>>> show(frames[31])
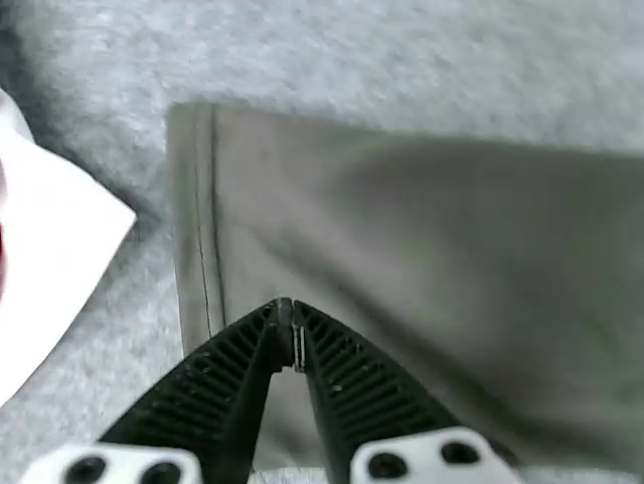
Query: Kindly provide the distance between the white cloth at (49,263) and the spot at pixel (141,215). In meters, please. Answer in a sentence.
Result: The distance is about 0.039 m.
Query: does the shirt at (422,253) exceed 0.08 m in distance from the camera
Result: yep
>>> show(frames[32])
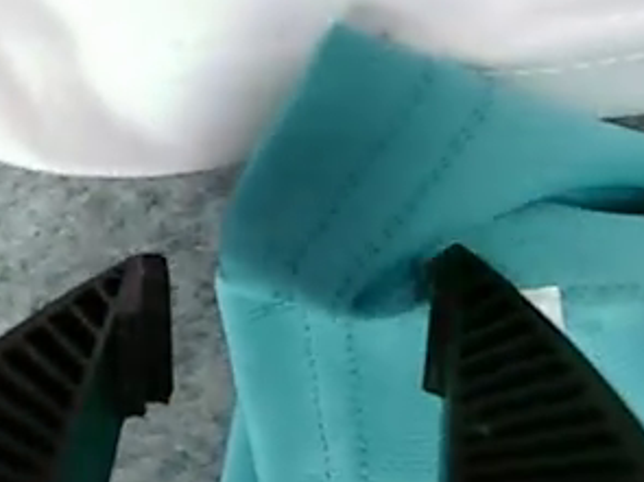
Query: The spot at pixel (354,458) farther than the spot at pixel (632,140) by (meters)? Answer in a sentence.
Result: My estimate is 0.035 m.
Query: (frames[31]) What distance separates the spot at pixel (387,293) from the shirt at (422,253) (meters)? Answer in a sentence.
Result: The distance is about 0.022 m.
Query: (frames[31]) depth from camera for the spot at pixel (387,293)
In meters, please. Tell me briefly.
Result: 0.189 m.
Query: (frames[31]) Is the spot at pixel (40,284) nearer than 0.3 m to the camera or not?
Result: yep
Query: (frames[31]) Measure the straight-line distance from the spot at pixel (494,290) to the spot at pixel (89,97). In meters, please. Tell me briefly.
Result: Around 0.180 m.
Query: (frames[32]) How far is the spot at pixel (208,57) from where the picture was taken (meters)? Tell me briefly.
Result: Depth: 0.120 m.
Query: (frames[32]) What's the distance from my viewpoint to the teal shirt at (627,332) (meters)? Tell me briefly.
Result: Maybe 0.151 m.
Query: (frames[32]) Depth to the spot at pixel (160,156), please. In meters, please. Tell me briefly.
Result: 0.128 m or so.
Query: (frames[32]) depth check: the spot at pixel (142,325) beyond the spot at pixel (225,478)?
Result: nope
